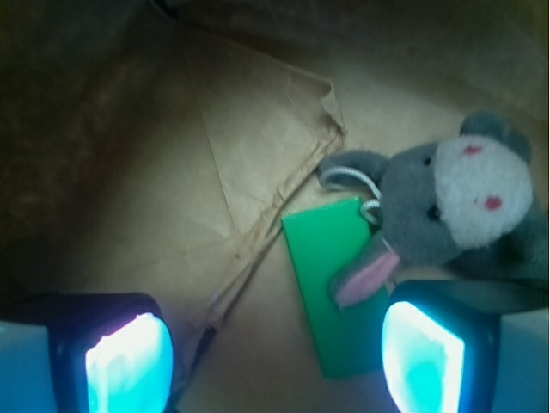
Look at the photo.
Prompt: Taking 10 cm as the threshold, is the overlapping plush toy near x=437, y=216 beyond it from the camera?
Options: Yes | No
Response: No

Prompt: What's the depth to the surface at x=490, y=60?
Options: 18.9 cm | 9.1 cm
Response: 9.1 cm

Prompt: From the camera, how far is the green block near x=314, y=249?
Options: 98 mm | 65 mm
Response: 98 mm

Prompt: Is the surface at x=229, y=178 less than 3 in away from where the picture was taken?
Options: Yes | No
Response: No

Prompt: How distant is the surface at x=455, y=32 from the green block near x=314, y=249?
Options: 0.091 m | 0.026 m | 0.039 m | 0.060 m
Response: 0.091 m

